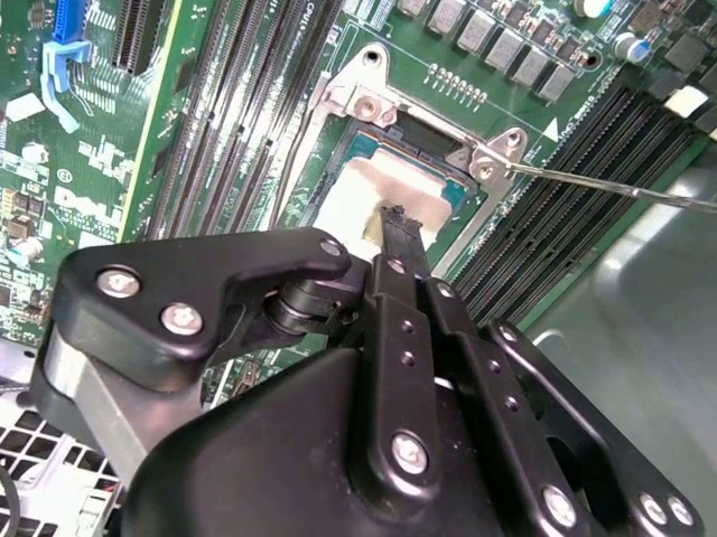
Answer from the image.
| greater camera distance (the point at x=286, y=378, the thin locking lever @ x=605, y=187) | The thin locking lever @ x=605, y=187. |
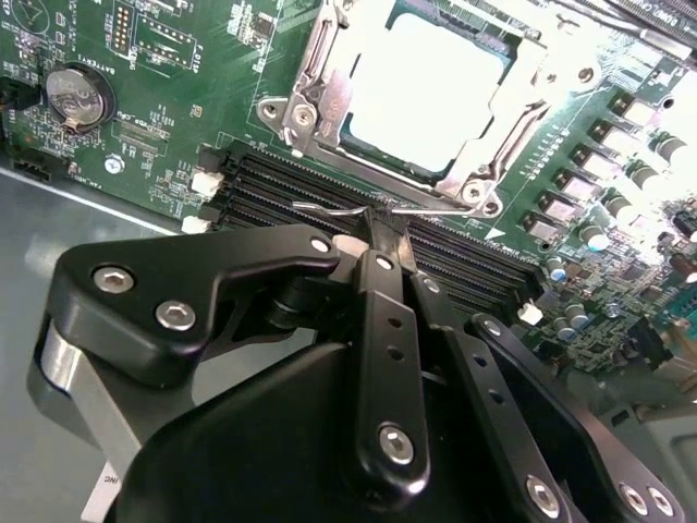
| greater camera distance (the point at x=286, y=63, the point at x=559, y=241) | The point at x=559, y=241. |
